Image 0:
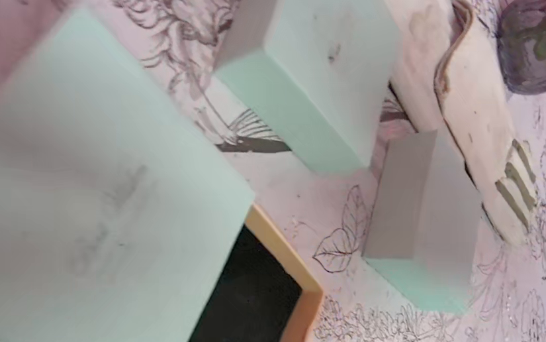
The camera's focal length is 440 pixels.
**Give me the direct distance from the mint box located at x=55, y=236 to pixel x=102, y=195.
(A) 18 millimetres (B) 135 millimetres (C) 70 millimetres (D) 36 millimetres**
(A)

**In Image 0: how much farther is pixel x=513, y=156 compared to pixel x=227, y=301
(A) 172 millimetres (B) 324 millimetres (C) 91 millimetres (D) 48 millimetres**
(B)

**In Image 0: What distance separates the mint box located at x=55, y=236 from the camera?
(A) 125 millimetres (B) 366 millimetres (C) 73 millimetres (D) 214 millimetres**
(A)

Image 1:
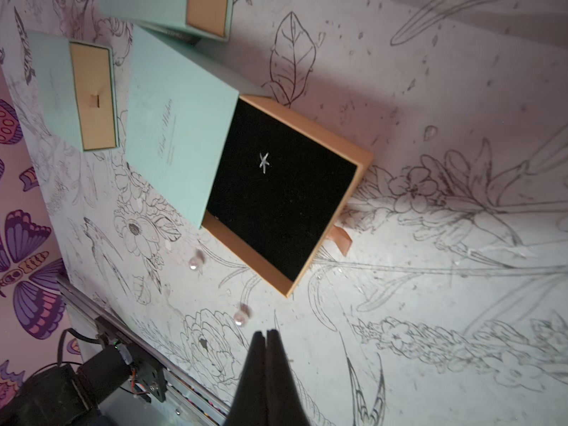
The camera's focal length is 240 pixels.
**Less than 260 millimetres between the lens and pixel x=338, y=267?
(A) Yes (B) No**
(A)

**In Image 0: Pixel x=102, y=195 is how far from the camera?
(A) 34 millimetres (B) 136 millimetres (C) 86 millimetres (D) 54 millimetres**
(B)

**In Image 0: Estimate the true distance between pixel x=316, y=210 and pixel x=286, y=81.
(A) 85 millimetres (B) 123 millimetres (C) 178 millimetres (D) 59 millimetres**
(A)

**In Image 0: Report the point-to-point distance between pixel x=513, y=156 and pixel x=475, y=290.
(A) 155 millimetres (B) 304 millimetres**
(A)

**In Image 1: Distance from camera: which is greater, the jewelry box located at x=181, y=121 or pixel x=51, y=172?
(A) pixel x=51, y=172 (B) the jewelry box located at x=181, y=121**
(A)

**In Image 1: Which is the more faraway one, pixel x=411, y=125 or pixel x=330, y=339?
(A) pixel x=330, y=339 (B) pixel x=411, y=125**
(A)

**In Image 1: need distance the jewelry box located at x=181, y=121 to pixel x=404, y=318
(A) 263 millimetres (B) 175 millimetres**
(B)

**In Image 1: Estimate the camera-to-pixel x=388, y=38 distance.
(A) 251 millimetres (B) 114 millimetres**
(B)

